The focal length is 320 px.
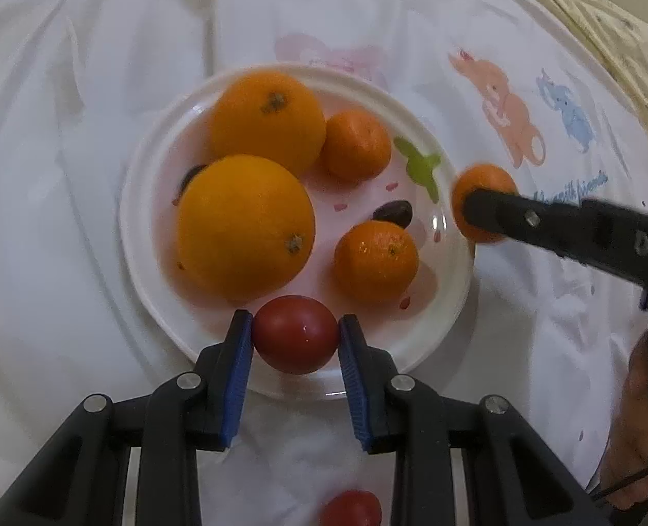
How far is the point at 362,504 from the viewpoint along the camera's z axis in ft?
0.431

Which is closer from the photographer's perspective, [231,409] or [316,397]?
[231,409]

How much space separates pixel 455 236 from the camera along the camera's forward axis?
18.4 cm

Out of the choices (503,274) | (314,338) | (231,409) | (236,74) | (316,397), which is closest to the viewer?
(231,409)

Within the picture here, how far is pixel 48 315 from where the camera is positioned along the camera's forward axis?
4.34 inches

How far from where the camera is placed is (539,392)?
0.184 m

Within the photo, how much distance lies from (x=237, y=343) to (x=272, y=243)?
0.042 m

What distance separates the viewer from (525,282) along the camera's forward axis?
0.631 ft

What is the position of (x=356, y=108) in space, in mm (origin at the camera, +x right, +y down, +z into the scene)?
(24, -103, 195)

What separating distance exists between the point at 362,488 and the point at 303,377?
0.271ft

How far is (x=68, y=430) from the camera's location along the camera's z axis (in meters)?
0.048

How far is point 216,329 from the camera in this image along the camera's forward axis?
13.8 cm

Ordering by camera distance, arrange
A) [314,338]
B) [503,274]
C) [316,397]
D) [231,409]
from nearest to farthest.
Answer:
1. [231,409]
2. [314,338]
3. [316,397]
4. [503,274]

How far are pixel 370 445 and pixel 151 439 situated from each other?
0.165 ft

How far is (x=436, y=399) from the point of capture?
74 mm

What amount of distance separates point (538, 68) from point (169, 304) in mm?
499

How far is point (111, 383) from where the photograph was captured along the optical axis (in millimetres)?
118

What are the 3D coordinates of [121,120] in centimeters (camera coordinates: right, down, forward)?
(-12.0, -8.4, 14.8)

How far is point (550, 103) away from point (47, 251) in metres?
0.492

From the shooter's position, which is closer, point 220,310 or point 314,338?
point 314,338

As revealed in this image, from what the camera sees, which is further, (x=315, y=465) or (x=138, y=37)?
(x=138, y=37)

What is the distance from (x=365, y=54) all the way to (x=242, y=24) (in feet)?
0.336

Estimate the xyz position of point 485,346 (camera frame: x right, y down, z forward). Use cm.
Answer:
(10.3, 5.4, 18.0)
